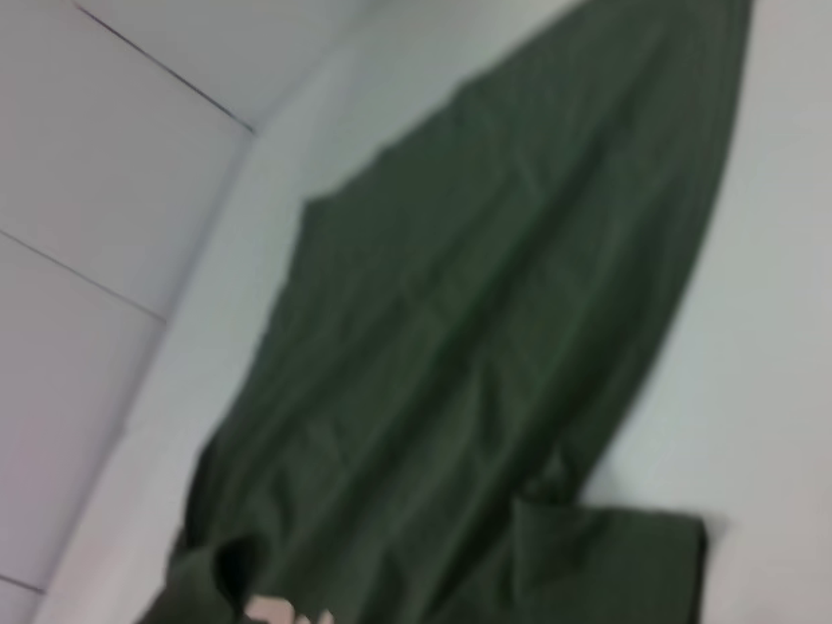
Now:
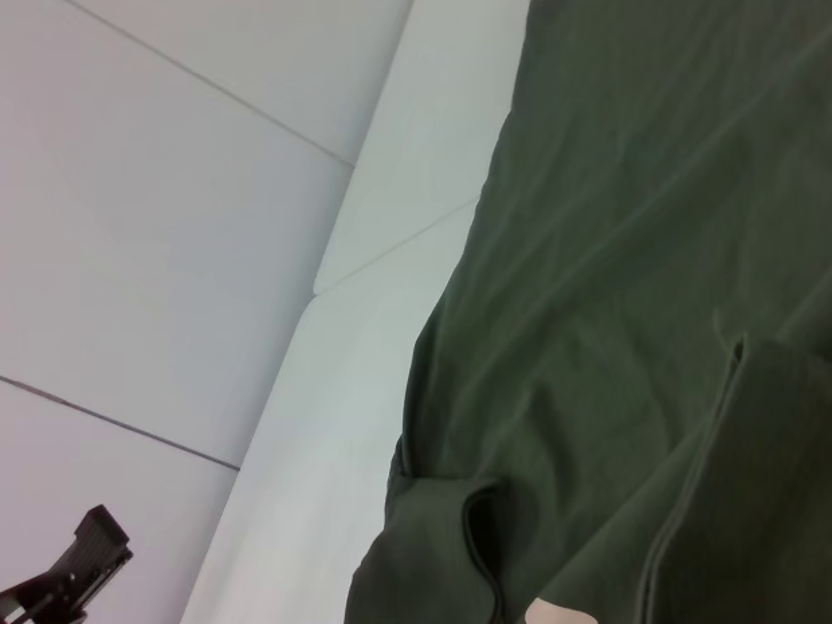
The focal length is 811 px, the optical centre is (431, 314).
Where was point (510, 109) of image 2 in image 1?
[285, 278]
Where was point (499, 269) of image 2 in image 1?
[265, 392]
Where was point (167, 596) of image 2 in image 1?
out of view
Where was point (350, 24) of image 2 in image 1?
[171, 207]
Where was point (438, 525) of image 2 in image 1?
[198, 570]
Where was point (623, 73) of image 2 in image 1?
[352, 256]
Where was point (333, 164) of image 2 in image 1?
[150, 321]
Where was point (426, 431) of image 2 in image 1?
[201, 517]
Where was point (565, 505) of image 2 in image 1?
[284, 540]
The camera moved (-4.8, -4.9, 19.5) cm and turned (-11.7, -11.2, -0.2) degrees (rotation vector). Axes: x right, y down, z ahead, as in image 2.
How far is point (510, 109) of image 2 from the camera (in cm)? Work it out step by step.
In image 1: (285, 278)
Lens distortion: small
Corrected for the turn = (285, 278) rotated by (11.7, 11.2, 0.2) degrees = (444, 109)
Shift in x = 444 - 510 = -66 px
Pixels from centre = 444 - 431 = 13 px
Depth = (focal length * move right - pixels from centre * move ahead) / shift = (811 * (-4.8) - 13 * 19.5) / (-66) = (-3892.8 - 253.5) / (-66) = -4146.3 / (-66) = 62.8 cm
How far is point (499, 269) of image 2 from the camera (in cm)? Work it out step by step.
In image 1: (265, 392)
Lens distortion: small
Corrected for the turn = (265, 392) rotated by (11.7, 11.2, 0.2) degrees = (426, 225)
Shift in x = 426 - 499 = -73 px
Pixels from centre = 426 - 431 = -5 px
Depth = (focal length * move right - pixels from centre * move ahead) / shift = (811 * (-4.8) - (-5) * 19.5) / (-73) = (-3892.8 - (-97.5)) / (-73) = -3795.3 / (-73) = 52.0 cm
